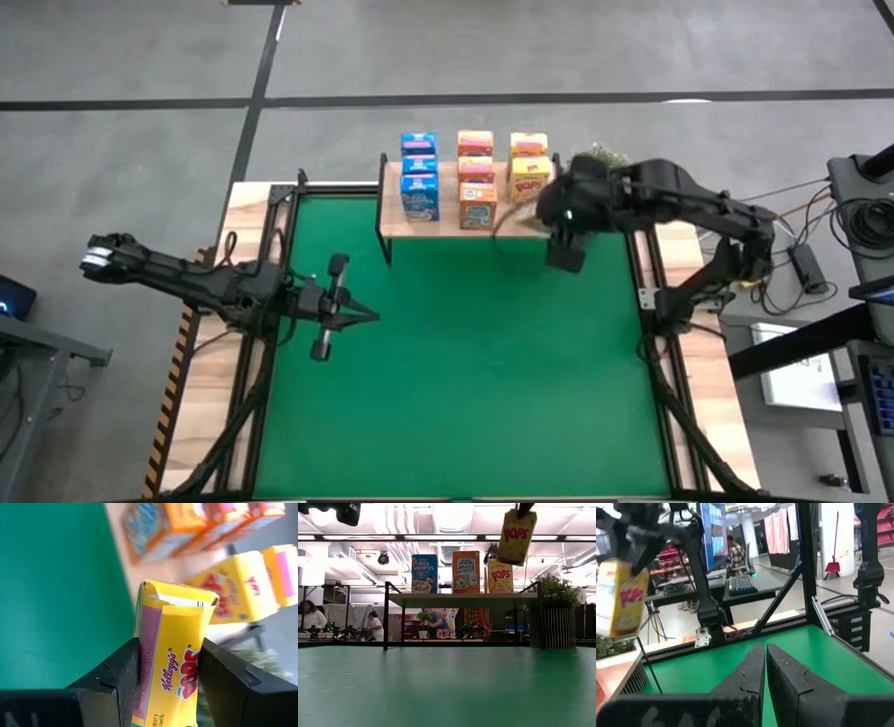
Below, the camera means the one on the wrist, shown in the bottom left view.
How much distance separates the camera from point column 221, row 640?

34.9 cm

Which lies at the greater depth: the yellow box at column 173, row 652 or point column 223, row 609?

Point column 223, row 609

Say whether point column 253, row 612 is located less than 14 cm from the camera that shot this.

No

